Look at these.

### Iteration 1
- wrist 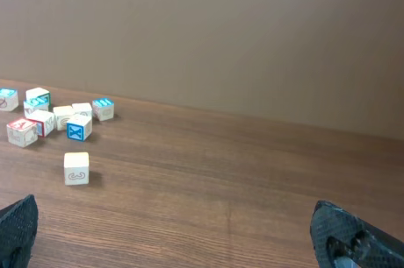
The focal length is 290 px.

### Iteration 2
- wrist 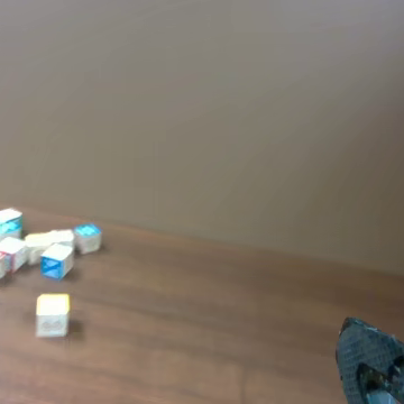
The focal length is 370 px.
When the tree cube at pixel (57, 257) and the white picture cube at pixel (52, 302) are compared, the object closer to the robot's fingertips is the white picture cube.
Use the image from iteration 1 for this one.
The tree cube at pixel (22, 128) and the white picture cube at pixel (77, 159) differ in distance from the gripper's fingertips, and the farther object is the tree cube.
